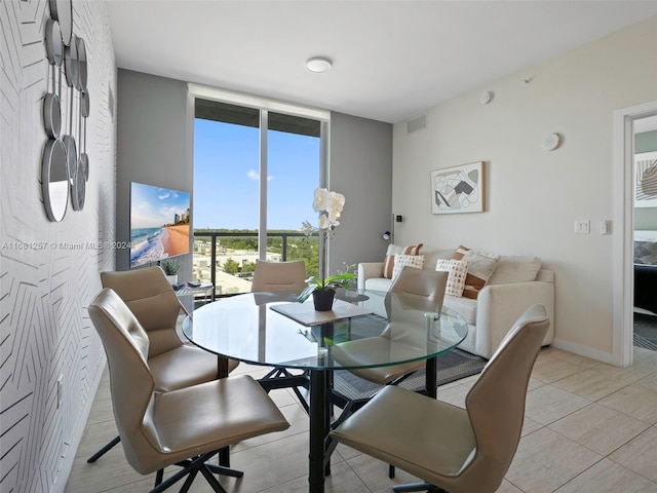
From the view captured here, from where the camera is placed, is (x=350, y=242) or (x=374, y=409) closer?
(x=374, y=409)

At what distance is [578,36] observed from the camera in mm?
2941

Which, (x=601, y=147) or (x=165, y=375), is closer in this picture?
(x=165, y=375)

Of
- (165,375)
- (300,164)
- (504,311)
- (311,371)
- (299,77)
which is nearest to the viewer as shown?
(311,371)

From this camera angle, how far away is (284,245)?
4.78 m

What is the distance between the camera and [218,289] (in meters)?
4.54

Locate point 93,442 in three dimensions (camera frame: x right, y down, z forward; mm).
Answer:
(-1226, 1022, 1815)

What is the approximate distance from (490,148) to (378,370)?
3.21m

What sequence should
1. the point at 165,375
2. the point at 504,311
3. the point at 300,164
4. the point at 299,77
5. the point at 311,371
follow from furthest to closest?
1. the point at 300,164
2. the point at 299,77
3. the point at 504,311
4. the point at 165,375
5. the point at 311,371

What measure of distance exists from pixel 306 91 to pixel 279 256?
2121 mm

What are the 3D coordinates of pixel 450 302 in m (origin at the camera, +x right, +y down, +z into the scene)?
(1.15, 0.53, 3.28)

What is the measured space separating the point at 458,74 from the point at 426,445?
3.70 metres

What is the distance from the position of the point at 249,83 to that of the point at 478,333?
353cm

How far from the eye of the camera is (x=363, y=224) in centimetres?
518

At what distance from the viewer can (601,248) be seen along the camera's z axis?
9.76 feet

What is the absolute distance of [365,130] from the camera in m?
5.16

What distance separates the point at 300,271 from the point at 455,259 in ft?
6.11

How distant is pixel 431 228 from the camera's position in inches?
185

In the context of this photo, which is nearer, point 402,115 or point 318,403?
point 318,403

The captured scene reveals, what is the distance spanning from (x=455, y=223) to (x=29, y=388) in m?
4.19

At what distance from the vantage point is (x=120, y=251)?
3656 millimetres

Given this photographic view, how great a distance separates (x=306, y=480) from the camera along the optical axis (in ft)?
5.14

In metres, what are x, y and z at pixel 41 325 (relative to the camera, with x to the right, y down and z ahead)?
(-0.98, 0.27, 1.18)
